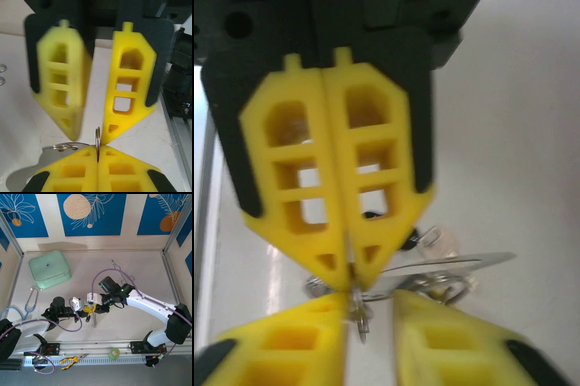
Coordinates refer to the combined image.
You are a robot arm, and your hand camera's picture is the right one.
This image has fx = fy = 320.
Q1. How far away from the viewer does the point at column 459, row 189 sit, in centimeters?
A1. About 24.7 cm

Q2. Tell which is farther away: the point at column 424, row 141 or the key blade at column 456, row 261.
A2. The key blade at column 456, row 261

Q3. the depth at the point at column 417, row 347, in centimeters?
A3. About 6.2 cm

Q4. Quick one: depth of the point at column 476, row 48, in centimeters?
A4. About 27.2 cm

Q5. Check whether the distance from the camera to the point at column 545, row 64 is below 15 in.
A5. Yes

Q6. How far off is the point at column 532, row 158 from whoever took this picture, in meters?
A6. About 0.251 m

